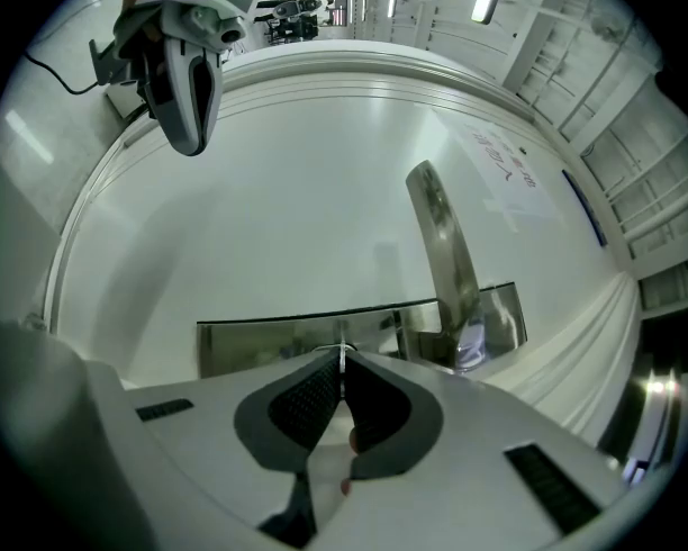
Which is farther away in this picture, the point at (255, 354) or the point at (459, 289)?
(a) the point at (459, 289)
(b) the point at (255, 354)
b
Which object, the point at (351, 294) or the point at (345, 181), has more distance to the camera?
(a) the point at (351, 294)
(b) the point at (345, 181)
b
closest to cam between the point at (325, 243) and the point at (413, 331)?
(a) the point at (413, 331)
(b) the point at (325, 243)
a
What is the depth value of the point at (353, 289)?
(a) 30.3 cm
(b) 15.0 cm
b
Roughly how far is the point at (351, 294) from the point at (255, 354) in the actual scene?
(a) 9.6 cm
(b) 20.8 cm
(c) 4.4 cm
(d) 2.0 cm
a
